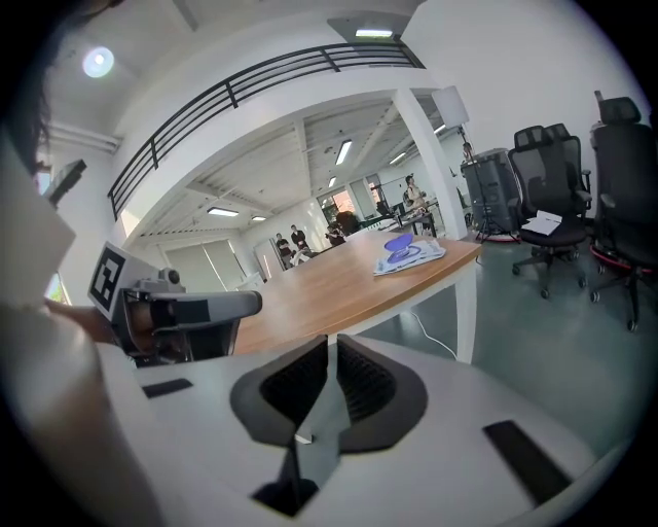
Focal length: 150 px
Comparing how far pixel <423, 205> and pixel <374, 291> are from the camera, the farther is pixel <423, 205>.
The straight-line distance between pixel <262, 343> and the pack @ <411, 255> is 1.7 feet.
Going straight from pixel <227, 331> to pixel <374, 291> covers 1.2 feet.
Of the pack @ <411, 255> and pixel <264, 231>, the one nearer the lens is the pack @ <411, 255>.
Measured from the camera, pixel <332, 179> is 15.5 feet away.
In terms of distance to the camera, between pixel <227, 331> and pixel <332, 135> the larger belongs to pixel <332, 135>.
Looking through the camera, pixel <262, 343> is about 1.4 feet away.
